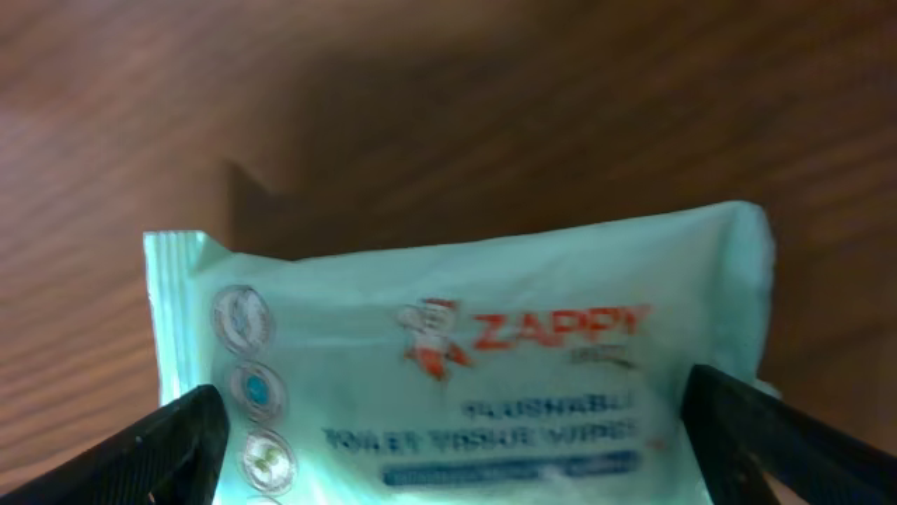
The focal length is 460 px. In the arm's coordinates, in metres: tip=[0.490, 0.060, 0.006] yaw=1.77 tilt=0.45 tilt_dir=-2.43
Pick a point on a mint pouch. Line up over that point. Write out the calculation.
Mint pouch: pixel (459, 372)
Where the gripper would land: (443, 417)
Offset right in the image ≈ 0.004 m
Offset up in the image ≈ 0.011 m
Image right, in the arm's axes = (cos(yaw), sin(yaw)) = (cos(1.77), sin(1.77)) = (-0.198, 0.980)
Image up, in the arm's axes = (-sin(yaw), cos(yaw)) = (-0.980, -0.198)
Move = offset right × image right + offset up × image up = 0.004 × (-0.198, 0.980) + 0.011 × (-0.980, -0.198) = (-0.012, 0.002) m
Target = tip + move = (0.490, 0.060) + (-0.012, 0.002) = (0.478, 0.062) m
Length of the move = √((-0.012)² + 0.002²) = 0.012 m
Lined up before moving (within 0.02 m)? 0.012 < 0.02, so yes
